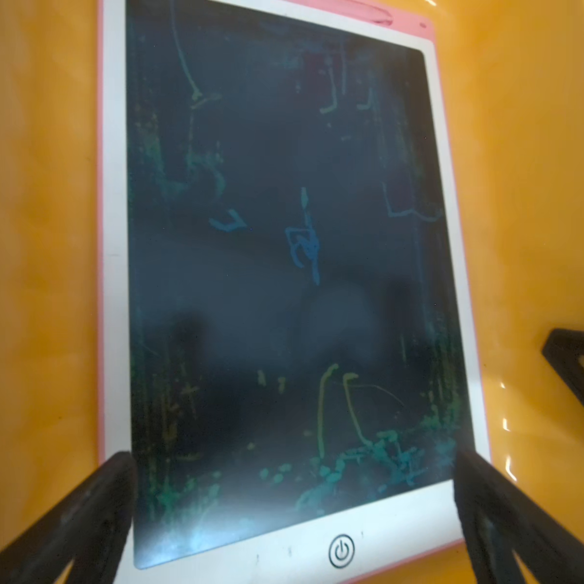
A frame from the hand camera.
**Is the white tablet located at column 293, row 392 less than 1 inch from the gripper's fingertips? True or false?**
false

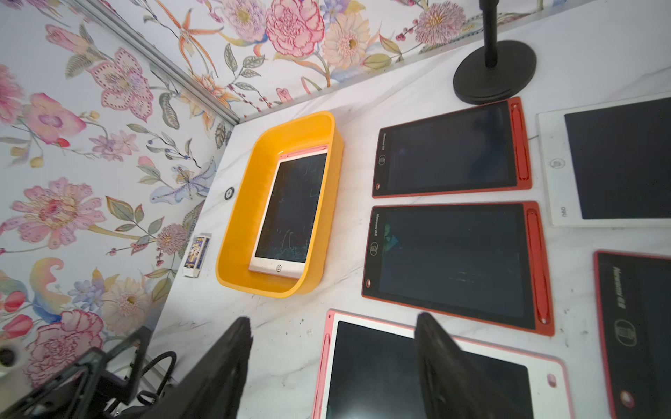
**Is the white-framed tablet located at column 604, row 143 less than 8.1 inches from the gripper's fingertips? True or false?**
false

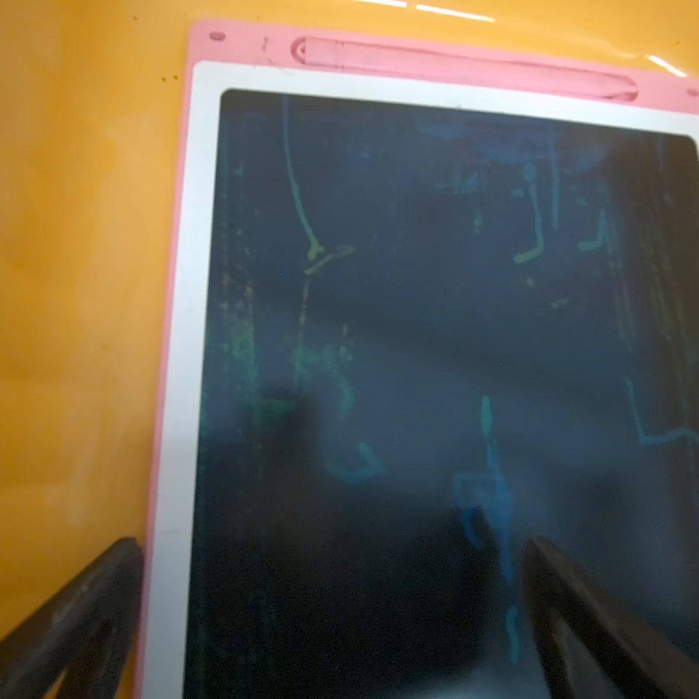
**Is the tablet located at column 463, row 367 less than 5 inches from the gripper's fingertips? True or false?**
true

